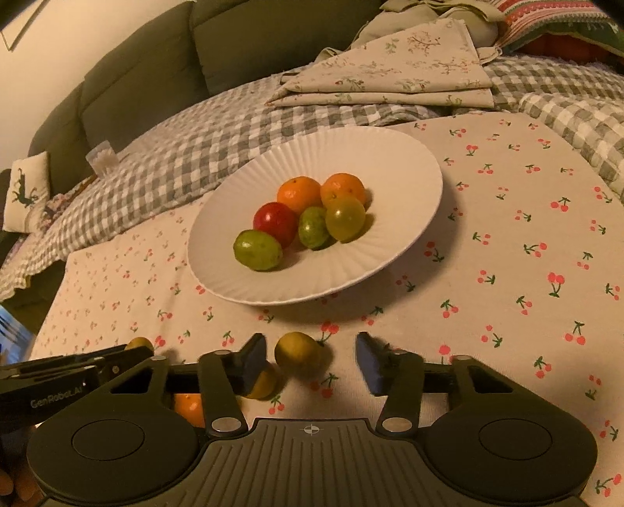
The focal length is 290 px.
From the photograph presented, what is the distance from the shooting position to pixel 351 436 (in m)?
0.054

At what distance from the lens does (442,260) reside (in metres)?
0.186

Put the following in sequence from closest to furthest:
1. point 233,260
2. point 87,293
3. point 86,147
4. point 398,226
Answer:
point 398,226
point 233,260
point 87,293
point 86,147

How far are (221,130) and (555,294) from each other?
0.449 metres

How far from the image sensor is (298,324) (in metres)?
0.195

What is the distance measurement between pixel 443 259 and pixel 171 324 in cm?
23.1

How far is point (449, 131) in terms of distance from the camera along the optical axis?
0.841ft

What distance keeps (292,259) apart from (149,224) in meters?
0.293

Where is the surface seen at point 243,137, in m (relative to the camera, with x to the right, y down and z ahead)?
(-0.093, -0.178, 0.355)

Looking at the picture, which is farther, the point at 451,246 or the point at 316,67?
the point at 316,67

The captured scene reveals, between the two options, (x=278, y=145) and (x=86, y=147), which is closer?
(x=278, y=145)

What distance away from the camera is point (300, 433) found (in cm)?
5.5

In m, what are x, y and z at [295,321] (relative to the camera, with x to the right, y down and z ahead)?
(-0.012, 0.035, 0.198)

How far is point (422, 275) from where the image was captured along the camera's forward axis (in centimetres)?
18.5

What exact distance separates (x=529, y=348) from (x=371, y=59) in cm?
48.0

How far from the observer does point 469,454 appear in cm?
4.3

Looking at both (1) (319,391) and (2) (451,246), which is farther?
(2) (451,246)

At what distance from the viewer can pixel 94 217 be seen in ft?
1.406

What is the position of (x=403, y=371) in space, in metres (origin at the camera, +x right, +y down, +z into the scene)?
(0.028, 0.031, 0.083)

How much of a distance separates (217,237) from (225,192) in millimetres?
62

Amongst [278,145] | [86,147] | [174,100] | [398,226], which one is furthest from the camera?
[86,147]

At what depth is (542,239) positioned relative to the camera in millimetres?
155

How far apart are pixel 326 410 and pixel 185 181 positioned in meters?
0.355
